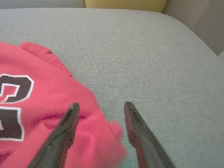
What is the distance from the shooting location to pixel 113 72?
0.741 feet

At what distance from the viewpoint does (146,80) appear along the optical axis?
9.07 inches

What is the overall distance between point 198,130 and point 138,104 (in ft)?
0.284

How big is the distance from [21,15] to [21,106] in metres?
0.260

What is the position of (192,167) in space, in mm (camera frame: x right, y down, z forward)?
(95, 99, 169)

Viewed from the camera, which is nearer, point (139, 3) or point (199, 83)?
point (199, 83)

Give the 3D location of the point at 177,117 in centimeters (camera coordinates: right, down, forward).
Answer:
(9.2, 4.7, 20.3)

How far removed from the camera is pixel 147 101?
20.8 centimetres

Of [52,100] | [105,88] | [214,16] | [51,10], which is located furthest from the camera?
[214,16]

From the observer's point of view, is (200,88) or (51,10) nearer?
(200,88)

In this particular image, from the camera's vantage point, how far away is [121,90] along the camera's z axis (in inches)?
8.24

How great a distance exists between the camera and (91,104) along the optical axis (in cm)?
15.6

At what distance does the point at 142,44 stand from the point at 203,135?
18.8 centimetres

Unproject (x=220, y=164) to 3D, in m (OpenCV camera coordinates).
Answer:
(0.133, 0.100, 0.177)

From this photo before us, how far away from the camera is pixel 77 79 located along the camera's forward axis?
204 mm

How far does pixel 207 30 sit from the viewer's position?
0.440 meters

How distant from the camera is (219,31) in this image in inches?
17.74

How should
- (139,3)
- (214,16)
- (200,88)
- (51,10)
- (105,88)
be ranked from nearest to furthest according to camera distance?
1. (105,88)
2. (200,88)
3. (51,10)
4. (214,16)
5. (139,3)

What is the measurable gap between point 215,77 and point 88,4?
0.456 metres

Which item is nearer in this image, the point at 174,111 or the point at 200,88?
the point at 174,111

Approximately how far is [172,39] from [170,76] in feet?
0.415

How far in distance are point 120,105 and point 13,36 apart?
0.230 metres

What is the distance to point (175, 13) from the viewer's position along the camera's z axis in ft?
1.588
